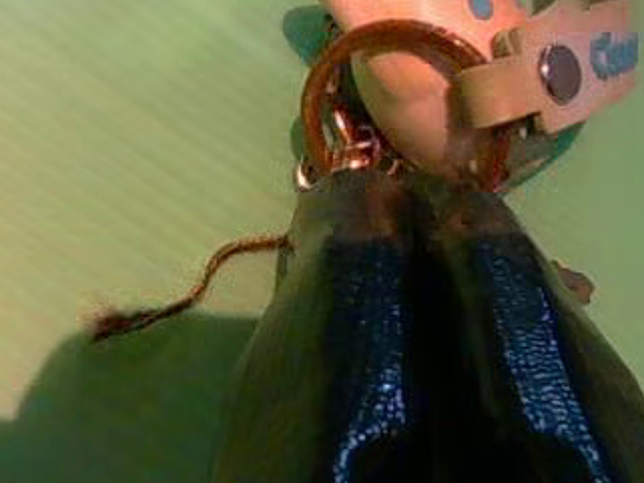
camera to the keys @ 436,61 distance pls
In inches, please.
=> Approx. 4.3 in
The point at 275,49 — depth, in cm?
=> Approx. 12.1 cm
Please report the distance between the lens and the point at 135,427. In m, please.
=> Approx. 0.100 m
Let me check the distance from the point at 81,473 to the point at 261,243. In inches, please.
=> Approx. 1.4 in
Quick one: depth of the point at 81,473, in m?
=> Approx. 0.097 m
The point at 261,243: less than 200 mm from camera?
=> Yes
